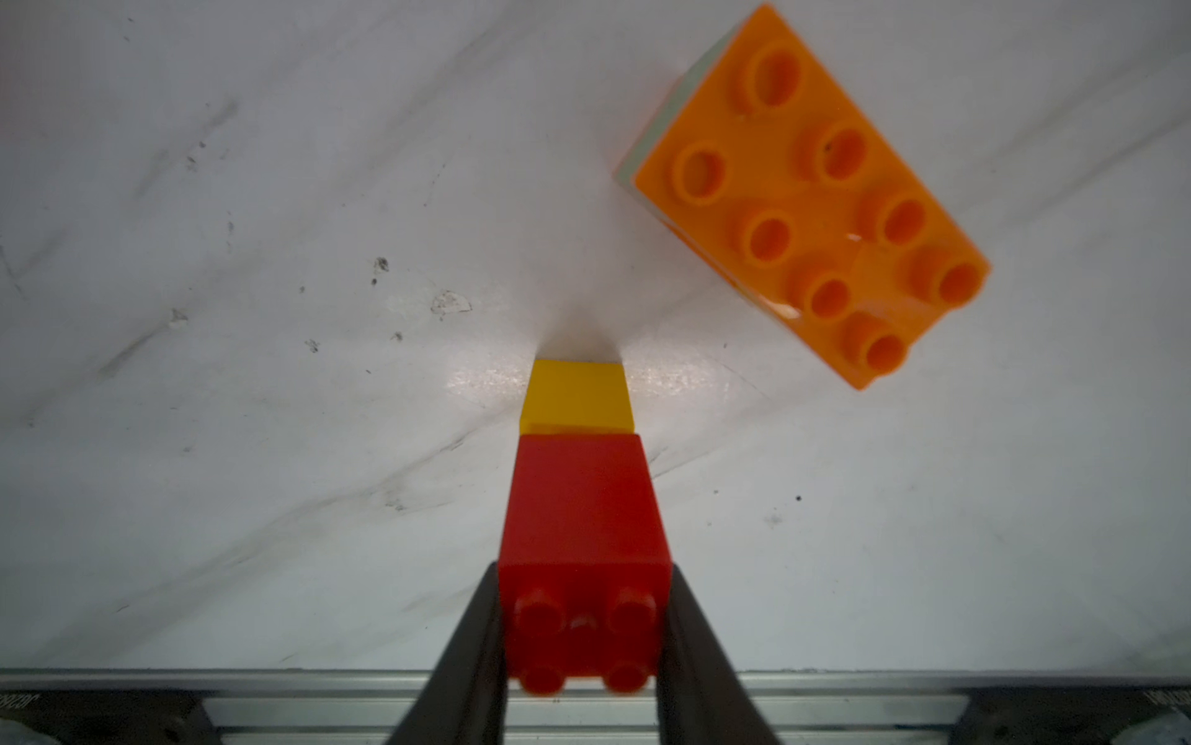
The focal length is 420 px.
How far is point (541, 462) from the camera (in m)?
0.10
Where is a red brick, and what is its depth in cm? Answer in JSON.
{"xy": [584, 510], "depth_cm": 8.3}
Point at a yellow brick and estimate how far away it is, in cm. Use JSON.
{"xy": [578, 401], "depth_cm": 12.1}
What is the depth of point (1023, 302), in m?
0.14
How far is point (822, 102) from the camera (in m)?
0.07
